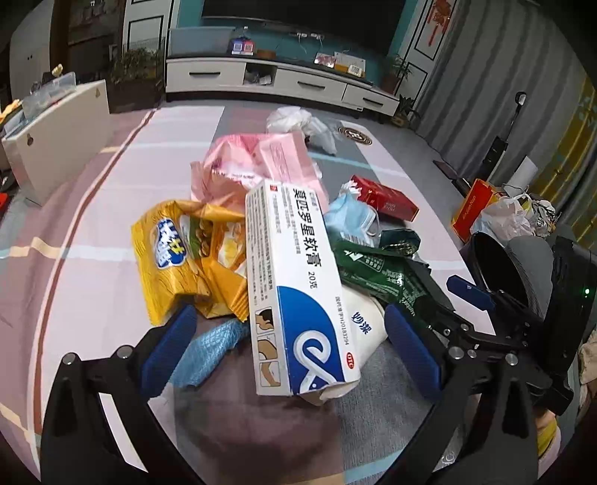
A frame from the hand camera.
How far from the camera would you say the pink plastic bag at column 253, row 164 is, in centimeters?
19.5 cm

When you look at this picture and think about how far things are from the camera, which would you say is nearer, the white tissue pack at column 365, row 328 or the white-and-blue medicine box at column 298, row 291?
the white-and-blue medicine box

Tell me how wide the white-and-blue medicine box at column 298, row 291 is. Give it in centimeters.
5.2 cm

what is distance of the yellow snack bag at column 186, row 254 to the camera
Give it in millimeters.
133 mm

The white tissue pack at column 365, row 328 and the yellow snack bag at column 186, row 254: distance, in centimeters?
13.2 cm

